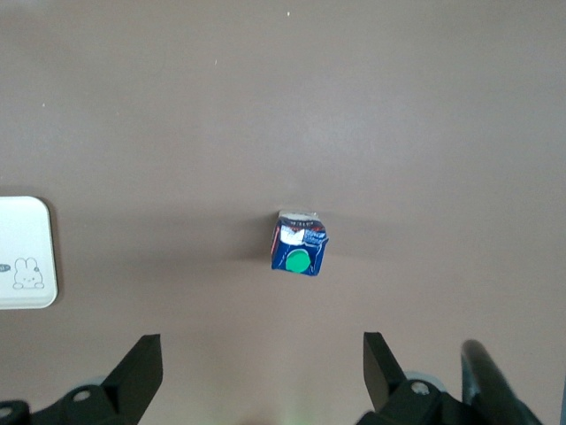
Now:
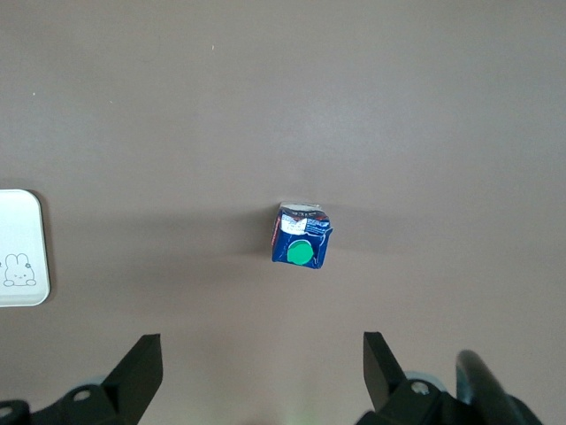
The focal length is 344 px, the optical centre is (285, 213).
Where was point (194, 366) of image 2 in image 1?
[195, 366]
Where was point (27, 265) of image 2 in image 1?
[36, 268]
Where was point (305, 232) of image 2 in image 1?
[303, 242]
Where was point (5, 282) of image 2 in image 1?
[15, 285]
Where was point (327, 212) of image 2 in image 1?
[324, 220]
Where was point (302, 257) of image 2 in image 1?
[299, 265]
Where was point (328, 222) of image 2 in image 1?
[324, 233]
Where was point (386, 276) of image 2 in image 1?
[381, 282]
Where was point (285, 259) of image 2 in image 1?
[283, 267]
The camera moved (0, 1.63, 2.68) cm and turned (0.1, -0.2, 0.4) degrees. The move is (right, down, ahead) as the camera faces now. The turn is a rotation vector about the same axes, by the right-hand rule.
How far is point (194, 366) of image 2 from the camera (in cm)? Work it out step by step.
Same point in image 1: (195, 366)
Lens distortion: small
Without the rotation = (195, 366) rotated by (-0.1, 0.2, -0.4) degrees = (197, 367)
Shift in x = 197 − 194 = 3 px, too small to triangulate
Depth by eye ≈ 68.3 cm
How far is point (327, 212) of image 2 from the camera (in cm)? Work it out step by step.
Same point in image 1: (324, 220)
Lens distortion: small
Without the rotation = (324, 220) rotated by (-0.1, 0.2, -0.4) degrees = (325, 220)
Shift in y = 220 − 212 = 8 px, too small to triangulate
Depth by eye ≈ 63.9 cm
